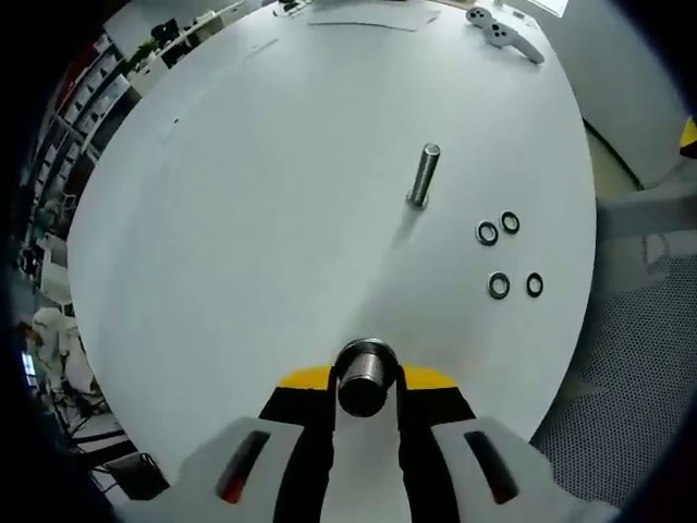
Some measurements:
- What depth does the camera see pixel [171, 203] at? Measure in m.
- Depth: 0.184 m.
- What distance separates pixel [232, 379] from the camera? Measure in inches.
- Approximately 5.7 in.
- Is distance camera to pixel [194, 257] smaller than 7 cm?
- Nope.
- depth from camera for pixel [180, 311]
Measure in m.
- About 0.158 m from the camera.
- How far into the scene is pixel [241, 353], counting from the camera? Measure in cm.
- Approximately 14.8 cm.
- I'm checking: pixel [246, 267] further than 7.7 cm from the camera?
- Yep.
